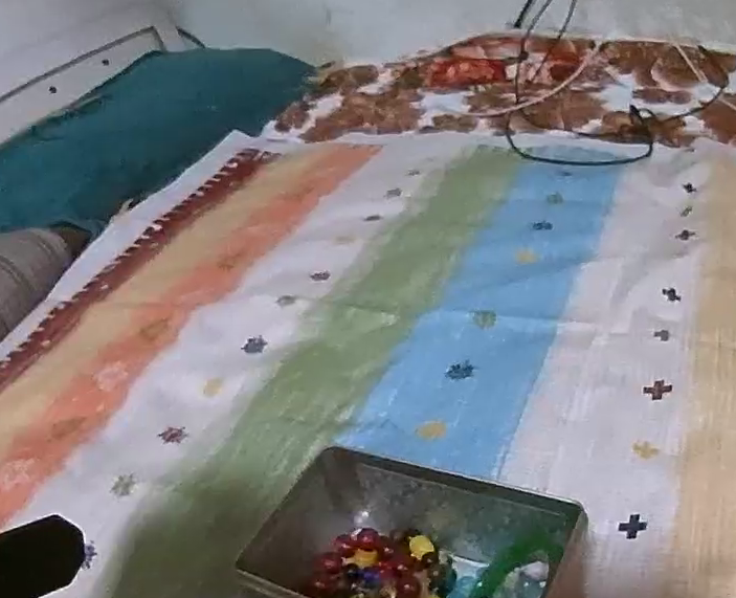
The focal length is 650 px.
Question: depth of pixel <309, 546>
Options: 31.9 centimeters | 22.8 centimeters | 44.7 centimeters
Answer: 31.9 centimeters

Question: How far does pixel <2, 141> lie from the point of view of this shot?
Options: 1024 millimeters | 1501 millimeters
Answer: 1024 millimeters

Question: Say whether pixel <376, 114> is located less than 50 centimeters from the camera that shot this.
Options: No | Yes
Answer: No

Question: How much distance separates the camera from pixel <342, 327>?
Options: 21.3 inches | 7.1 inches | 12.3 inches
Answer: 21.3 inches

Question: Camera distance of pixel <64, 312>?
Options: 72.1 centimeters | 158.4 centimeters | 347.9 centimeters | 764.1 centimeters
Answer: 72.1 centimeters

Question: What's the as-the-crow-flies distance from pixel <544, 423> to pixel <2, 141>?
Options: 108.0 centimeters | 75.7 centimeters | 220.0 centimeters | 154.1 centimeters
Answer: 108.0 centimeters

